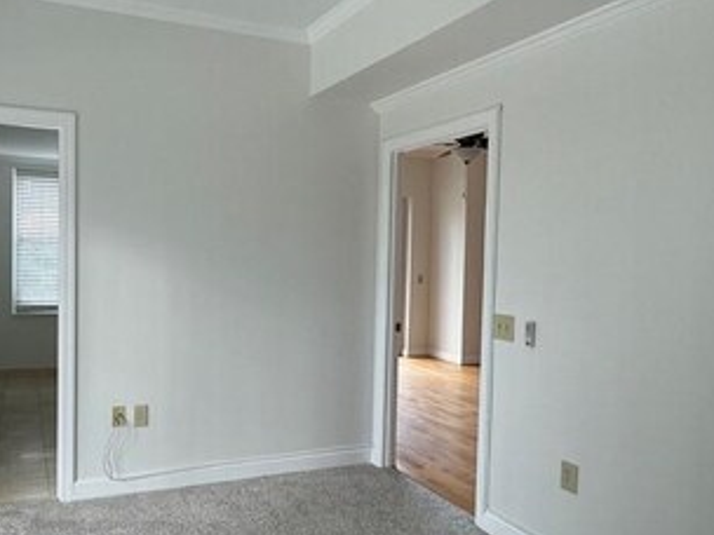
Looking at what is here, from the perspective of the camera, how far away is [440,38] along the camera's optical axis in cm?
281

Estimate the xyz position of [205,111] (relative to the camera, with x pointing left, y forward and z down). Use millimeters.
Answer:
(872, 3385, -868)

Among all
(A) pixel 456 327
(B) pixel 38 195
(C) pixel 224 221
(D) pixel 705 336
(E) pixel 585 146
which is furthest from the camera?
(A) pixel 456 327

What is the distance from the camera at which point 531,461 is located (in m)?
2.91

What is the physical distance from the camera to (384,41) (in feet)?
9.89

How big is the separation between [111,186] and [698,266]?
8.49 ft

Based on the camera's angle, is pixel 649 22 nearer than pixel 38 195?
Yes

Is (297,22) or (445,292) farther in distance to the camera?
(445,292)

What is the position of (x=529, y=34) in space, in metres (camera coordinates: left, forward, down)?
(-0.70, 2.83, -0.99)

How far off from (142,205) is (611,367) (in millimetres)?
2323

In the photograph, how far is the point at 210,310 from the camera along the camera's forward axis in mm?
3412

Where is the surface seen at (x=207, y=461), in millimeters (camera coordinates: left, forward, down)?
(874, 3424, 1103)

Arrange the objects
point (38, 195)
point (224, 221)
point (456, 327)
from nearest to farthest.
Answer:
point (224, 221), point (38, 195), point (456, 327)

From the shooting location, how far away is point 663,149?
96.1 inches

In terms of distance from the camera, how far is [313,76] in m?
3.68

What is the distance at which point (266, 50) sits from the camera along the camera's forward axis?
3.57 m

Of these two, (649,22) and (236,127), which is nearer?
(649,22)

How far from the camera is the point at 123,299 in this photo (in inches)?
124

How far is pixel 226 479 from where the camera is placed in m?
3.46

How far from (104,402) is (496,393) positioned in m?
1.98

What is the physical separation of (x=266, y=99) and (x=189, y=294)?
47.8 inches

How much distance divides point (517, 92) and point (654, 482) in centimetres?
171

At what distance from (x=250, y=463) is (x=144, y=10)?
8.45 ft
